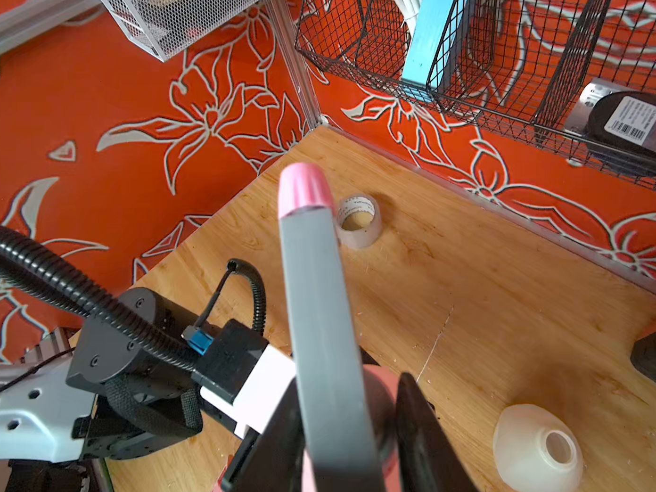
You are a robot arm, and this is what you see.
What's the lateral misalignment of the white bottle relative to the jaws?
A. left 0.166 m B. right 0.166 m
B
Where is the white bottle vertically relative to where my hand is pointing, in the wrist camera image?
A. down 0.219 m B. up 0.219 m
A
how far till the fingertips are even with the white bottle
A. 0.057 m B. 0.107 m
B
